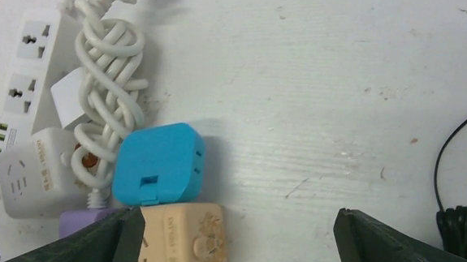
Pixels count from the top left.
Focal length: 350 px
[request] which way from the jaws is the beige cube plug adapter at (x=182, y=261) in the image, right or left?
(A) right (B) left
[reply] (B) left
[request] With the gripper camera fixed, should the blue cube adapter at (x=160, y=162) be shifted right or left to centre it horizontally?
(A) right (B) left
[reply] (A) right
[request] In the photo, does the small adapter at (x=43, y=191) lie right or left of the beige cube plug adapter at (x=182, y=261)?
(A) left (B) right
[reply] (A) left
